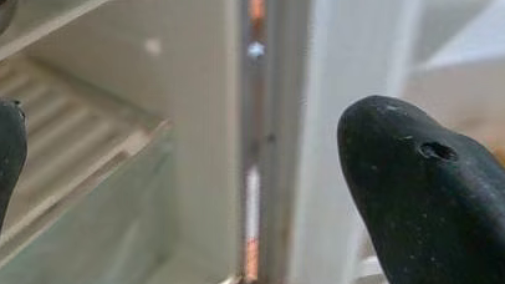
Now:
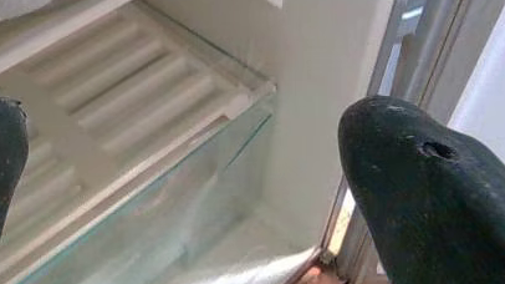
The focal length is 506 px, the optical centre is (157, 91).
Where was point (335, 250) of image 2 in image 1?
[253, 278]
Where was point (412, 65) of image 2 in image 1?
[263, 86]
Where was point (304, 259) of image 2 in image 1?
out of view
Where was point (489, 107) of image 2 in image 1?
[321, 110]
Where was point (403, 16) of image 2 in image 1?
[247, 47]
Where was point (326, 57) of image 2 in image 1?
[201, 92]
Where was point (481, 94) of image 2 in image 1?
[315, 101]
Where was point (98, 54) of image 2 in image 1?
hidden
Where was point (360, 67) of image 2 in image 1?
[227, 96]
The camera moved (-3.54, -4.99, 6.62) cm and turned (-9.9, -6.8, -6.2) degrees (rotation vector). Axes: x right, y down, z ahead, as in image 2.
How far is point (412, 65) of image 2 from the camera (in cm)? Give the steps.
Match in image 1: (263, 86)
Lens distortion: small
Without the rotation = (263, 86) rotated by (9.9, 6.8, 6.2) degrees = (335, 11)
Disparity in x = 335 - 412 = -77 px
Pixels from centre = 335 - 157 = 178 px
Depth = (focal length × move right - pixels from centre × move ahead) / disparity = (506 × (-3.54) - 178 × 6.62) / (-77) = (-1791.24 - 1178.36) / (-77) = -2969.6 / (-77) = 38.6 cm
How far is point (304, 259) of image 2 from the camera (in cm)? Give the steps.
Match in image 1: out of view, so can't triangulate
Depth by eye ≈ 61.8 cm
